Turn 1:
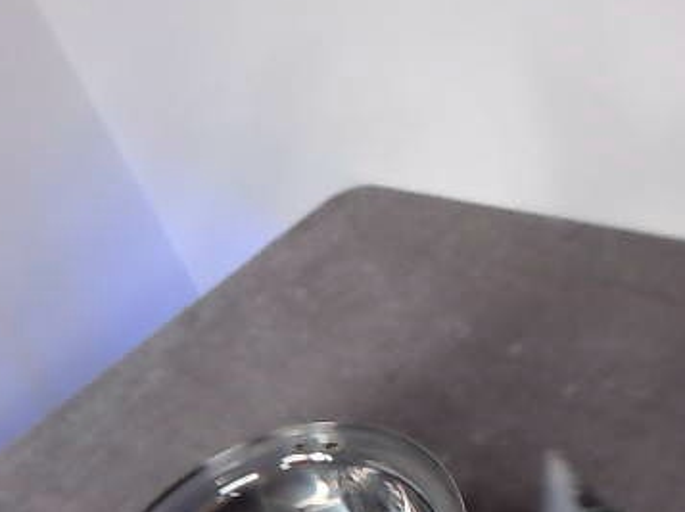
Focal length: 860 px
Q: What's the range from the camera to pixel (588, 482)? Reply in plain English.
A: About 24.5 in from the camera.
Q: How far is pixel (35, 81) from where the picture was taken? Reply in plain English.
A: Pixel (35, 81) sits about 56.4 in away.
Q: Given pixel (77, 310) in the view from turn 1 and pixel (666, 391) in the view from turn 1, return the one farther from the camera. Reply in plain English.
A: My answer is pixel (77, 310) in the view from turn 1.
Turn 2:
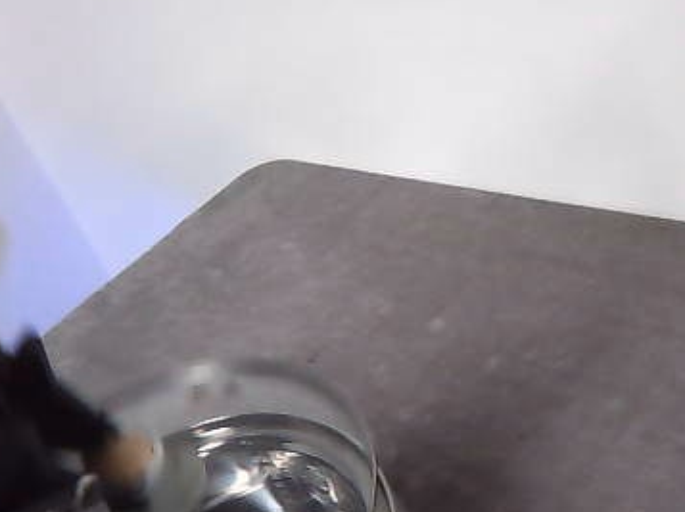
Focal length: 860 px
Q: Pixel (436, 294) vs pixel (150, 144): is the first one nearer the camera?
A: Yes.
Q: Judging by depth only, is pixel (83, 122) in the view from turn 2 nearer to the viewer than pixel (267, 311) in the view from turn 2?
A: No.
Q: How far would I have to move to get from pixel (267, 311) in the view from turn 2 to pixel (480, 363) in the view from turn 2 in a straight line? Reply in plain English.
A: Straight line: 9.7 in.
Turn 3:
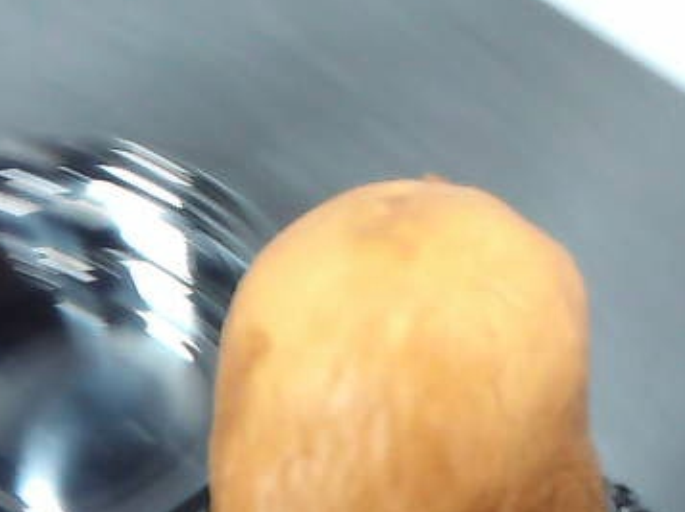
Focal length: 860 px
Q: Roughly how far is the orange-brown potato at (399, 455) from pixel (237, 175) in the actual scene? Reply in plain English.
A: My estimate is 22.3 in.
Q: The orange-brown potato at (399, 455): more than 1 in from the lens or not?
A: Yes.
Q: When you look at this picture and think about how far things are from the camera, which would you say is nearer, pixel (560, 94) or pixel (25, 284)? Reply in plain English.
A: Pretty sure it's pixel (25, 284).
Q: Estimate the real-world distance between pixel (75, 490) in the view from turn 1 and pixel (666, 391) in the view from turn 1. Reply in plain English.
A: Looks like 21.3 in.
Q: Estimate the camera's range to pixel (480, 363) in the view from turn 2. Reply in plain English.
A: Roughly 28.3 in.
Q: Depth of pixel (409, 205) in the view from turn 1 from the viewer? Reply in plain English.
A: Approximately 41.4 in.
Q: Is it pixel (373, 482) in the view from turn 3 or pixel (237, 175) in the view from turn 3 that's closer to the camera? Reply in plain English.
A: Going with pixel (373, 482) in the view from turn 3.
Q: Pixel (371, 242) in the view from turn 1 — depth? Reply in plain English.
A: Roughly 39.9 in from the viewpoint.
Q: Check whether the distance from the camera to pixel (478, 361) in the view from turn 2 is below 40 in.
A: Yes.
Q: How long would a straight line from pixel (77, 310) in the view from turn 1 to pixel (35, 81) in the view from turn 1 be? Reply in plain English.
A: Close to 15.5 in.
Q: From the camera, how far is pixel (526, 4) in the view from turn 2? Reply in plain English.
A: 29.7 in or so.
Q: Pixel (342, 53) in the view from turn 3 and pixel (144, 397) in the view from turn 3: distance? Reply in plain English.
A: Estimated: 13.3 in.
